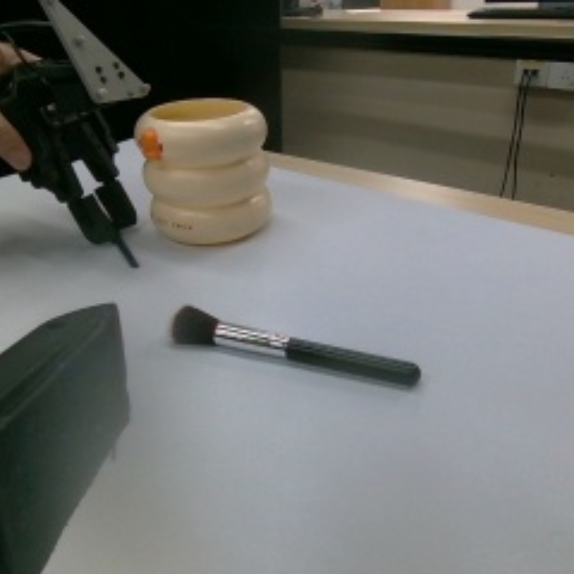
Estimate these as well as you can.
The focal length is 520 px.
Question: is the cream ribbed holder at <204, 173> thinner than 0.2 m across
Answer: Yes

Question: Of the black makeup brush at <295, 347> and the cream ribbed holder at <204, 173>, which is a longer way from the camera?
Answer: cream ribbed holder

